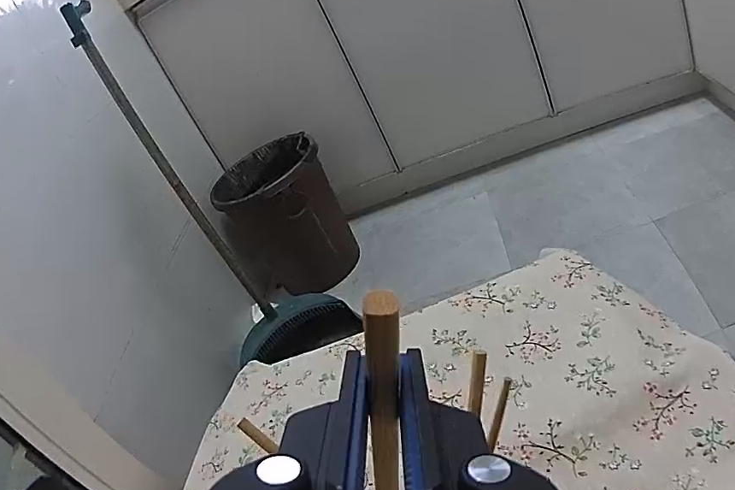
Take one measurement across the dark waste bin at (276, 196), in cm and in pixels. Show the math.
True size ≈ 37.0 cm
Edge pixels: (250, 153), (337, 283)
Size in the image = √((337 − 250)² + (283 − 153)²) = 156 px
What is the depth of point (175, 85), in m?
1.144
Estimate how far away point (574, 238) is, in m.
0.995
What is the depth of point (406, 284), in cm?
110.0
